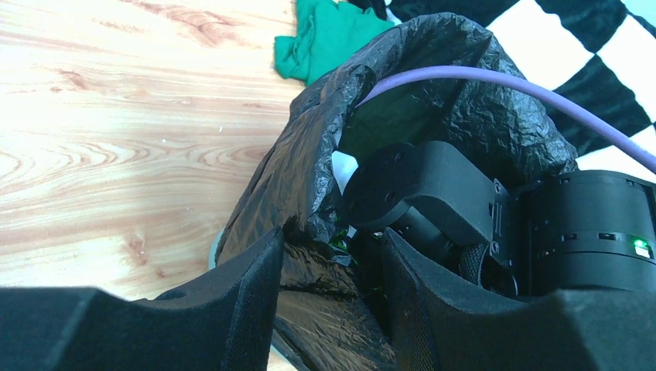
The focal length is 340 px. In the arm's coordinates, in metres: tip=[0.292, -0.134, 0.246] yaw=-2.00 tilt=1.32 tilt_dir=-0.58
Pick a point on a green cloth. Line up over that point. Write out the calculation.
Green cloth: pixel (338, 27)
Where the gripper would land: (215, 285)
Gap right in the image ~ 0.111 m
Gap up in the image ~ 0.381 m
Image right, in the arm's axes = (cos(yaw), sin(yaw)) = (cos(-2.00), sin(-2.00)) = (-0.416, -0.909)
Image up, in the arm's axes = (-sin(yaw), cos(yaw)) = (0.909, -0.416)
Move = gap right * image right + gap up * image up = 0.111 * (-0.416, -0.909) + 0.381 * (0.909, -0.416) = (0.300, -0.259) m
Goal = tip + move = (0.292, -0.134) + (0.300, -0.259) = (0.592, -0.393) m
Length of the move = sqrt(0.300**2 + (-0.259)**2) = 0.396 m
Already lined up (within 0.02 m)? 0.396 >= 0.02, so no
